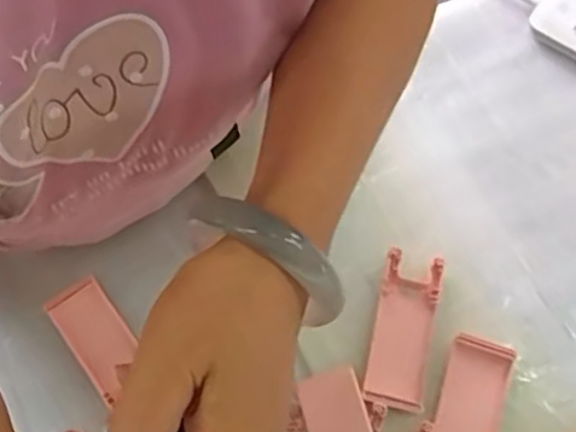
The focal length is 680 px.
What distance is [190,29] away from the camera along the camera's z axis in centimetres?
26.3

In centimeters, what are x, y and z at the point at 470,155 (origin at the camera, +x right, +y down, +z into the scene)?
(13.6, -4.7, 52.6)

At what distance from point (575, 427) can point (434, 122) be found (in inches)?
9.26

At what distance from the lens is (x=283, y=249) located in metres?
0.25

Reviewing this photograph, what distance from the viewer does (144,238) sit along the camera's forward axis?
483mm

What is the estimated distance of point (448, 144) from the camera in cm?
52.8

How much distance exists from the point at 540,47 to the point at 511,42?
0.02 metres

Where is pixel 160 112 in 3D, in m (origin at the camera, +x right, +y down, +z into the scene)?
(-0.056, -0.045, 0.293)

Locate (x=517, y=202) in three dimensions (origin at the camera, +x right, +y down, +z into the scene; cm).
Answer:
(16.7, -1.1, 51.3)

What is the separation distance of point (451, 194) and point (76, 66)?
32.4 centimetres

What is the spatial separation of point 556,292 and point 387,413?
0.15m

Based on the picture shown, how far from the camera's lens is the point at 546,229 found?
0.50 m

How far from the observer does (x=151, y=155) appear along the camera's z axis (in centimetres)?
31.7

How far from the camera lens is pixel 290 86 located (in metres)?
0.31

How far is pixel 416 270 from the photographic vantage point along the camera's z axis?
47.4 cm

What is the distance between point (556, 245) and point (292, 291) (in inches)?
12.15

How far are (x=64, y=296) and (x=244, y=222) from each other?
0.838 feet

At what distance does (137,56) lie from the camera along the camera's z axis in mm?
265
